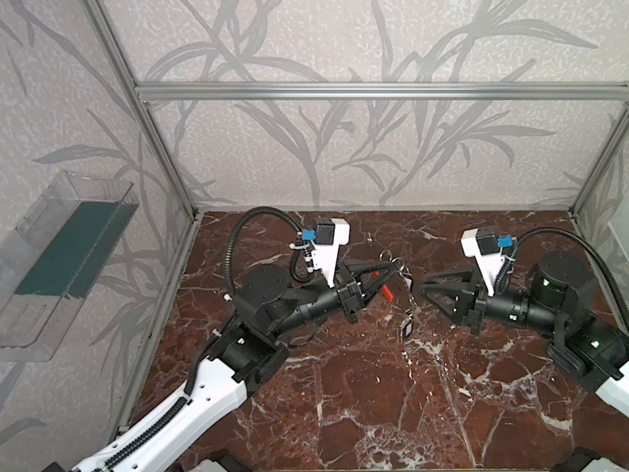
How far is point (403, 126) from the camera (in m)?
1.076
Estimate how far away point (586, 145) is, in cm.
112.2
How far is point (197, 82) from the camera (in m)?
0.968
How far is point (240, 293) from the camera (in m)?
0.501
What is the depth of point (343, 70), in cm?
95.7
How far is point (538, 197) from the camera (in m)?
1.275
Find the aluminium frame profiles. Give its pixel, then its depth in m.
(148, 93), 0.957 m
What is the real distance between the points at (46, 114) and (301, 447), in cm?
78.2
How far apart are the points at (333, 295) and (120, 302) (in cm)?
64.9
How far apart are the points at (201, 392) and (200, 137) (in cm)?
80.0
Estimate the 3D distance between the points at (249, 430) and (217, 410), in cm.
38.4
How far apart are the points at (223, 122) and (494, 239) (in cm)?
81.1
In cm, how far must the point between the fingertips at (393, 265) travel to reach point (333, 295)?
10.7
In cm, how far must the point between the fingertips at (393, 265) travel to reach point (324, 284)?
11.3
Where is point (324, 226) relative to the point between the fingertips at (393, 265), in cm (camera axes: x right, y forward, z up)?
-9.9, -6.9, 5.6
